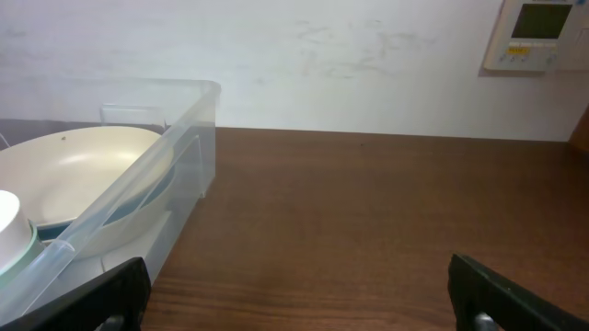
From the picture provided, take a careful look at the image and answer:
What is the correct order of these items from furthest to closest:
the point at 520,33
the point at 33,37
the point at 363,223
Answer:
the point at 33,37
the point at 520,33
the point at 363,223

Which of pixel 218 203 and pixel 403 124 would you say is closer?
pixel 218 203

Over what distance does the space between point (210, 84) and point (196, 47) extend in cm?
18.7

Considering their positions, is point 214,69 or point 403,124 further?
point 403,124

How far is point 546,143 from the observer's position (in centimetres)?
60.1

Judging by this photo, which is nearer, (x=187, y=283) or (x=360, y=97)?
(x=187, y=283)

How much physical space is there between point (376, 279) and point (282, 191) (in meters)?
0.179

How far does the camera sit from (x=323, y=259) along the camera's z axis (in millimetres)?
319

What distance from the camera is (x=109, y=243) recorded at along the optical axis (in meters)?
0.210

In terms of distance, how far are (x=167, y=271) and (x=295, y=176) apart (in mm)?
230

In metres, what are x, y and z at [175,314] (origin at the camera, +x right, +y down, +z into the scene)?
(-0.102, 0.132, 0.259)

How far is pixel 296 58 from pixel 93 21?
14.71 inches

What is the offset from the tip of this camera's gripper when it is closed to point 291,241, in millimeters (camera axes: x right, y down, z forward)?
(0, 53, 246)

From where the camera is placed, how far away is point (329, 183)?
0.450m

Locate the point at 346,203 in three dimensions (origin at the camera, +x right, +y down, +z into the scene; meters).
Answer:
(0.074, 0.053, 0.407)

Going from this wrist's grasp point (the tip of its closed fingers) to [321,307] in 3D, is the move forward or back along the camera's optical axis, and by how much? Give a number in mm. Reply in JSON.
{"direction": "forward", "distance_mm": 176}

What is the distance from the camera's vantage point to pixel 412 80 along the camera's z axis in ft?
1.850

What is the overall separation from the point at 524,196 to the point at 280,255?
37.4cm

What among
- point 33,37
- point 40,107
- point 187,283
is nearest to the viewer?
point 187,283

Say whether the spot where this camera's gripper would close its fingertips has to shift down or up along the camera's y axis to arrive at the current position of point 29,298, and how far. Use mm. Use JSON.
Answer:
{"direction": "down", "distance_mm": 28}

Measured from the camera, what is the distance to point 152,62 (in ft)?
1.861

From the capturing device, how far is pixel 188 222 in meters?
0.363

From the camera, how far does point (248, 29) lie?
53.2 cm

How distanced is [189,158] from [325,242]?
0.591 ft

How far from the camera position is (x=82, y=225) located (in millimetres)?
173

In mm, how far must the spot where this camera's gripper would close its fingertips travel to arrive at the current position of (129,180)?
168

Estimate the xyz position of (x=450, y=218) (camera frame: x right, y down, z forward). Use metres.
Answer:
(0.206, 0.070, 0.386)
